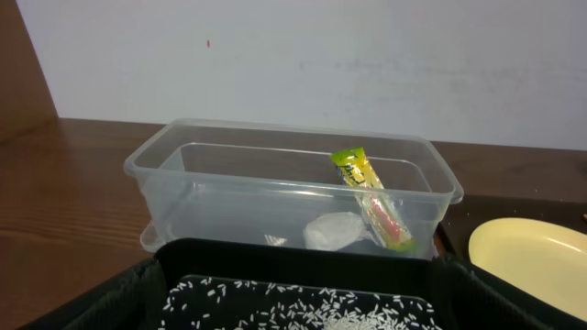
the green-and-orange snack wrapper side relative to gripper (left/right): right
lateral gap from the jaws to the yellow plate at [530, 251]: right: 0.27 meters
the yellow plate distance along gripper axis: 0.19 meters
